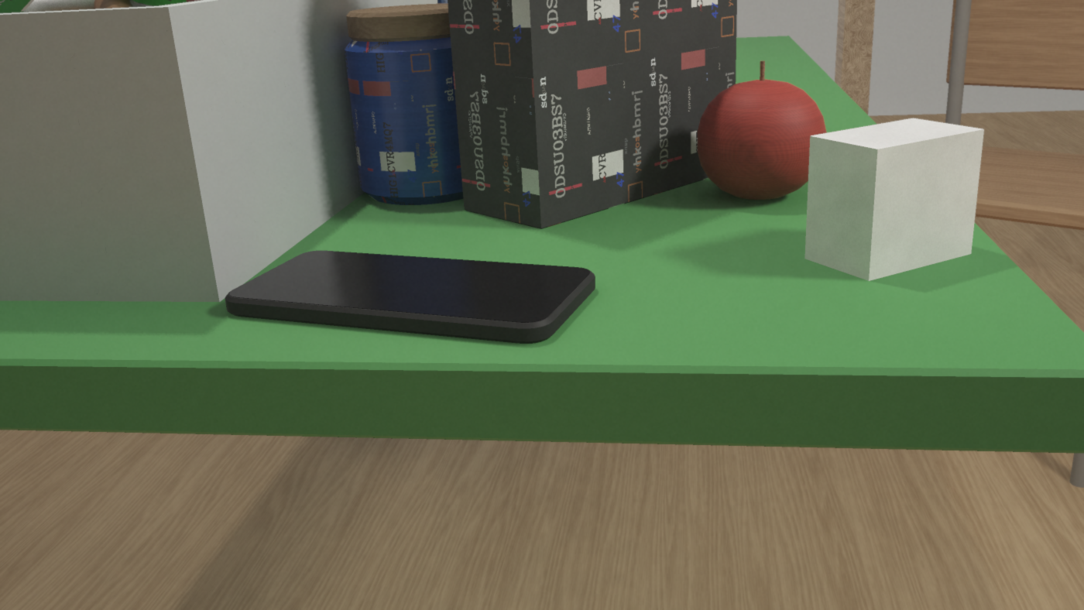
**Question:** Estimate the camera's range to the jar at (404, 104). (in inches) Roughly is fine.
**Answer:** 21 inches

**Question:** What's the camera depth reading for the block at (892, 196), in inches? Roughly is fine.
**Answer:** 15 inches

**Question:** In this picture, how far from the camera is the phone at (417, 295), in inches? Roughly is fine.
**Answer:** 15 inches

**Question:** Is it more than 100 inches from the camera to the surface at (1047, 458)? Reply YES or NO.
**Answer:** NO

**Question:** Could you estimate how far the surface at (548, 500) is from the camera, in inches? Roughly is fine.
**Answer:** 65 inches

